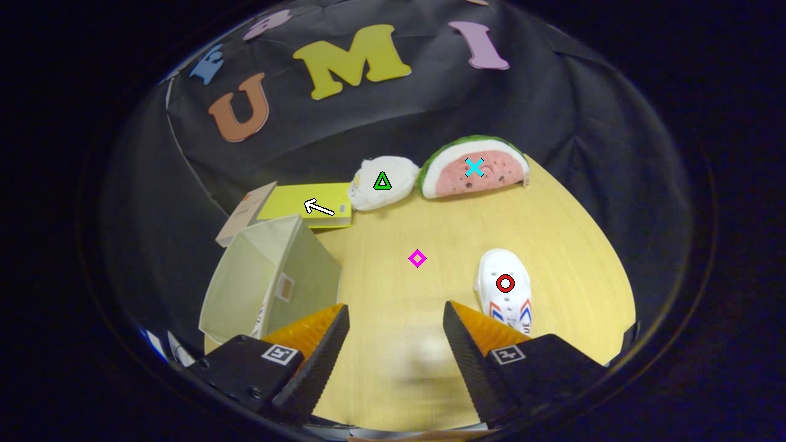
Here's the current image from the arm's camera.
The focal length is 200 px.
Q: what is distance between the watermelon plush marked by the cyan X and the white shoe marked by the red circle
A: 307 millimeters
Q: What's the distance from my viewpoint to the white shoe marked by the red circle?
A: 244 millimeters
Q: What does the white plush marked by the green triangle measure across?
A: 186 millimeters
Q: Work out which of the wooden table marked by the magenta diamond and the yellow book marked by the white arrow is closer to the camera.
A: the wooden table
